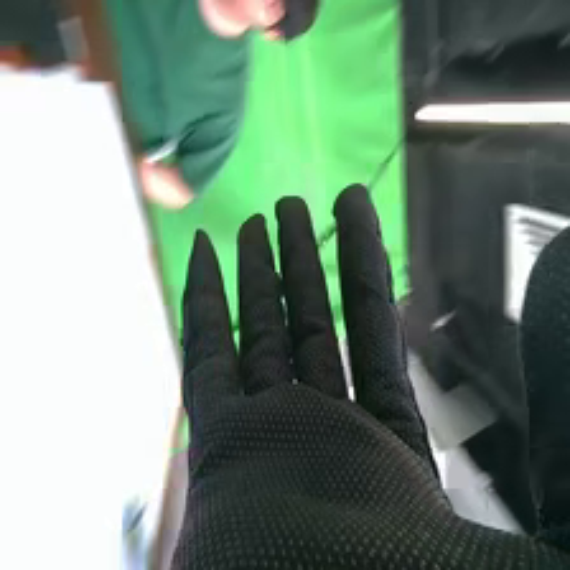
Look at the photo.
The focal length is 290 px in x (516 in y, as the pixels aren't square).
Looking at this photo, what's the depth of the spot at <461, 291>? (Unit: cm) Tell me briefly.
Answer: 226 centimetres.
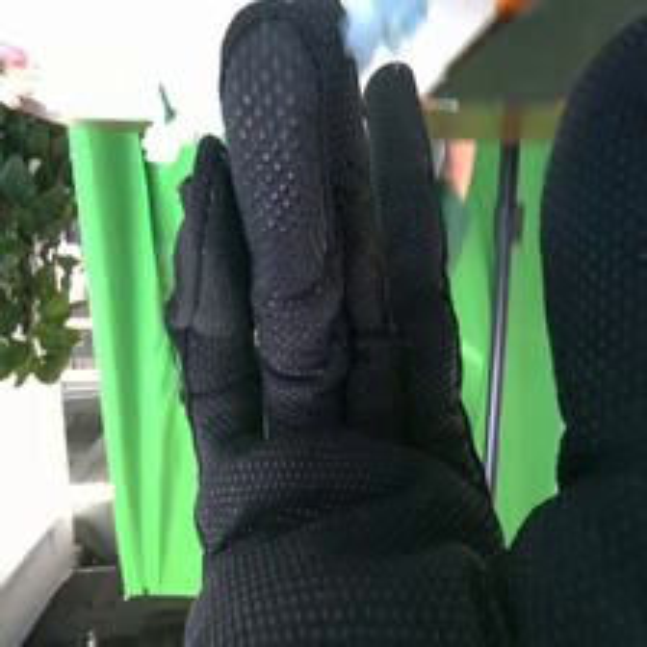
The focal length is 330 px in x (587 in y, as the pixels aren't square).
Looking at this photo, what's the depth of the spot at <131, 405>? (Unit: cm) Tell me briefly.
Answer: 104 centimetres.
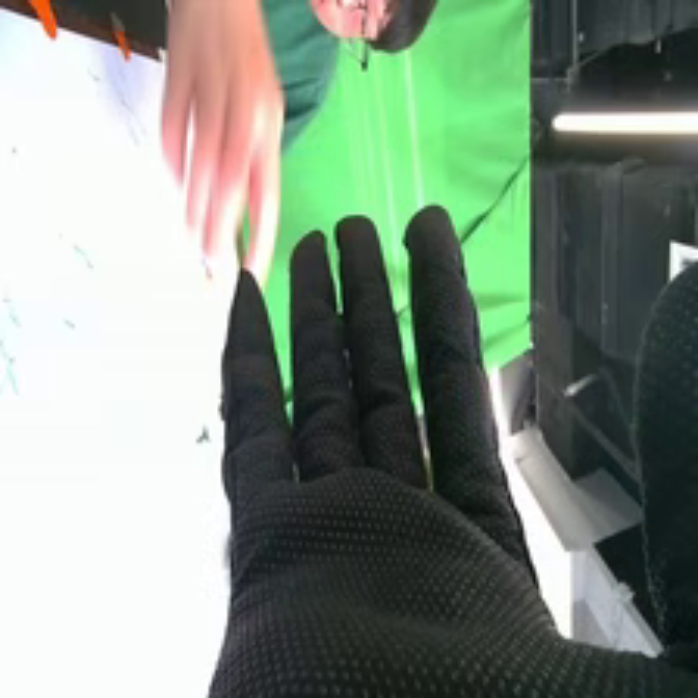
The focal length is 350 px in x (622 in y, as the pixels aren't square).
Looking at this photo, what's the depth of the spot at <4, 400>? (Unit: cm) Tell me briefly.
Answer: 14 centimetres.
